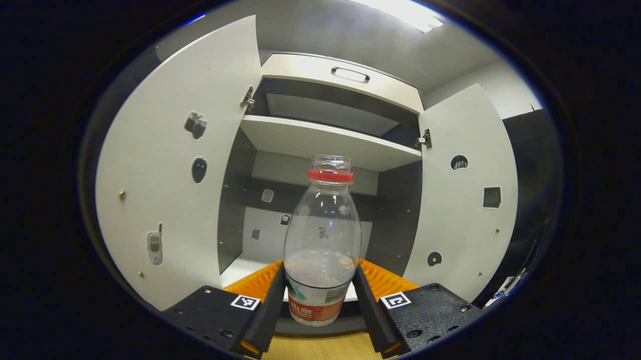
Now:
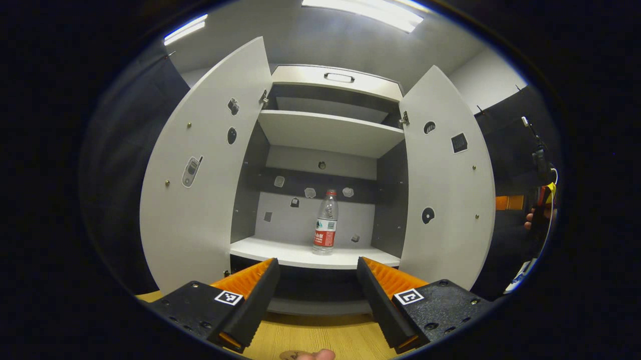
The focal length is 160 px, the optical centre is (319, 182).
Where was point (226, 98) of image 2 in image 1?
[183, 113]
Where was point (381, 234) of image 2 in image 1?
[377, 256]
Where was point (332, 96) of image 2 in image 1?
[338, 97]
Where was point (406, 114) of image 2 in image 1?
[428, 134]
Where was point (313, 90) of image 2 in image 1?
[315, 88]
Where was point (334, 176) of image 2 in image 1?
hidden
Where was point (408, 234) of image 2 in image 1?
[408, 269]
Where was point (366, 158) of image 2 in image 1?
[367, 171]
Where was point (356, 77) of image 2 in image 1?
[372, 76]
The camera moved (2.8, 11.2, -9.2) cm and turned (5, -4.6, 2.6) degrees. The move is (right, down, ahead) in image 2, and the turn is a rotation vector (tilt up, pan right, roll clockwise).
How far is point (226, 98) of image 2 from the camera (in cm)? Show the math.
Match in image 1: (183, 113)
Lens distortion: too large to triangulate
Depth by eye ≈ 21.8 cm
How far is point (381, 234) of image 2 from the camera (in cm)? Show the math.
Match in image 1: (377, 256)
Lens distortion: too large to triangulate
Depth by eye ≈ 53.3 cm
